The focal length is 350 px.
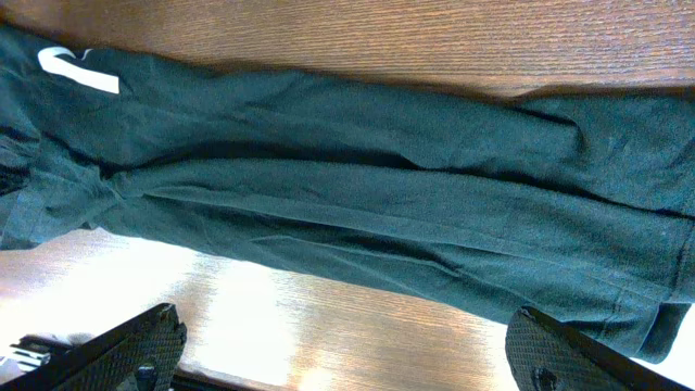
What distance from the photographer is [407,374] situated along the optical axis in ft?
1.11

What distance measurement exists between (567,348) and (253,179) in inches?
10.24

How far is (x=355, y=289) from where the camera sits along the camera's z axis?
12.78 inches

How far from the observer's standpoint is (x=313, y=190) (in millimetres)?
284

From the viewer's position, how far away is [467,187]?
0.25 m

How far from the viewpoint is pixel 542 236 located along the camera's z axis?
238mm

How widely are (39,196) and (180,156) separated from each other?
0.19 m

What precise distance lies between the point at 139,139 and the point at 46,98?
4.51 inches

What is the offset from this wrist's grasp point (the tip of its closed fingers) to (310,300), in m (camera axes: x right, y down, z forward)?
(-0.034, 0.069, 0.251)

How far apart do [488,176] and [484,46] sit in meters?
0.09

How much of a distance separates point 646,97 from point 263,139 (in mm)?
263

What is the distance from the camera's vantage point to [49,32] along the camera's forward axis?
1.087 ft

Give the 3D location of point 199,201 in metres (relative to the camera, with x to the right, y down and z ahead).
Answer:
(-0.134, 0.007, 0.325)

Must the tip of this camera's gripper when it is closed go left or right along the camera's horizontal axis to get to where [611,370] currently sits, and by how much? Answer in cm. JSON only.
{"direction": "right", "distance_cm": 4.7}

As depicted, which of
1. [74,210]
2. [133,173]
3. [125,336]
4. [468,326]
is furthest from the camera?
[74,210]

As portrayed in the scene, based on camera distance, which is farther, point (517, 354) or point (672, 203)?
point (672, 203)

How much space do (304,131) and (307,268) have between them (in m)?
0.13

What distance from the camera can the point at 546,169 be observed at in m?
0.24

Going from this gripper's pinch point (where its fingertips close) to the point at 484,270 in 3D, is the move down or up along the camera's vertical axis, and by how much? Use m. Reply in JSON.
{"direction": "down", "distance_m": 0.024}

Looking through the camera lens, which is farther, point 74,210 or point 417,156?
point 74,210

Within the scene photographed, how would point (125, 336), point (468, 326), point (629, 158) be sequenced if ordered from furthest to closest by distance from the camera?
point (468, 326) → point (629, 158) → point (125, 336)

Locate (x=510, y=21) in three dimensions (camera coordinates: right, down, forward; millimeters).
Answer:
(104, -108, 218)

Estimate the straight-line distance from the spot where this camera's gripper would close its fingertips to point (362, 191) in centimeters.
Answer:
18.3

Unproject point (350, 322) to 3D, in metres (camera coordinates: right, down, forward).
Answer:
(0.005, 0.123, 0.339)

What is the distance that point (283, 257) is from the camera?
1.071ft

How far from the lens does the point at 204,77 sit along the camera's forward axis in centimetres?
29.2
